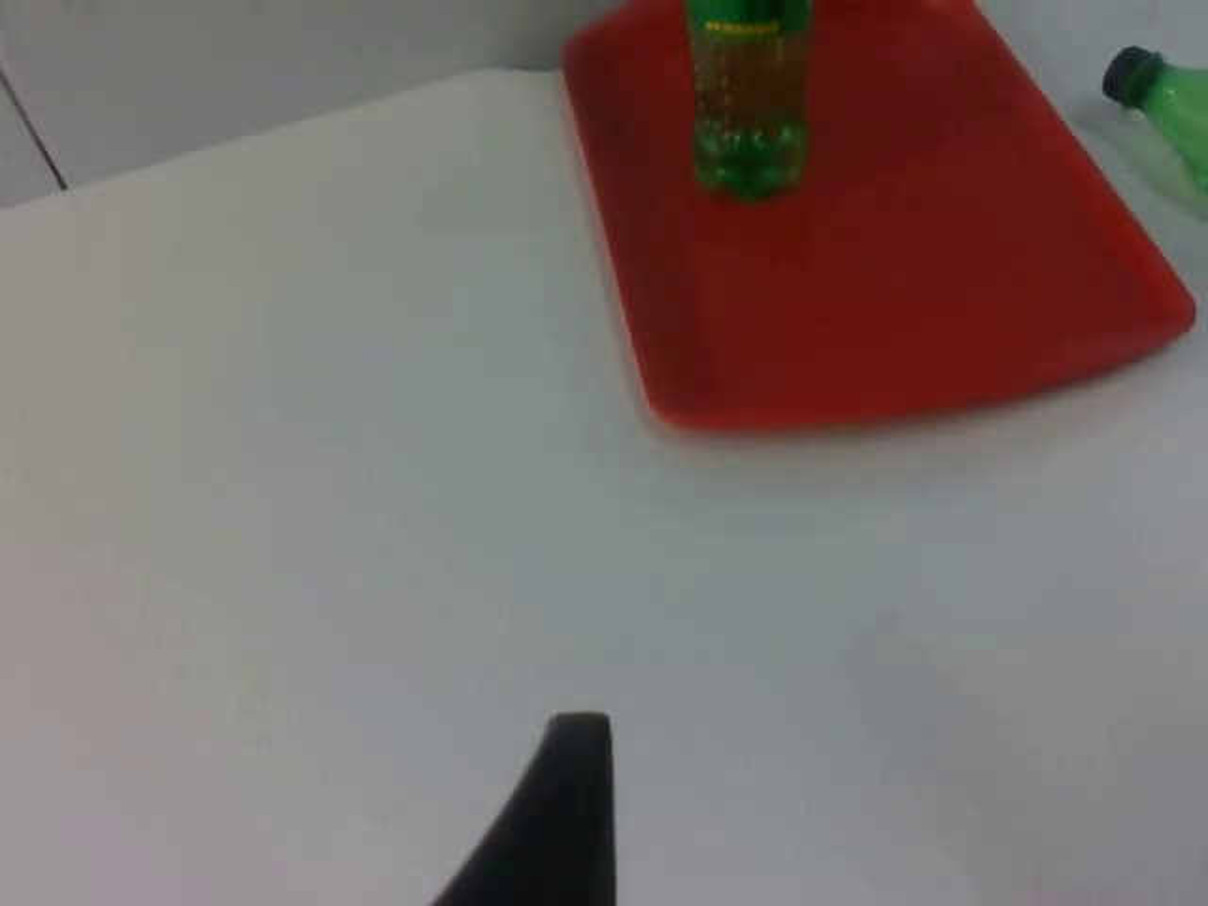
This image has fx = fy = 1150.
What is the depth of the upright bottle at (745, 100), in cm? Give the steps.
Actual span ~ 5.6 cm
Edge pixels: (695, 100), (805, 100)
Apparent span = 805 - 695 = 110 px
Distance = focal length * actual span / apparent span = 1150 * 5.6 / 110 = 58.5 cm
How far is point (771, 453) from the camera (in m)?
0.518
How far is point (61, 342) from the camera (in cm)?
61.1
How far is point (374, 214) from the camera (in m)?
0.658
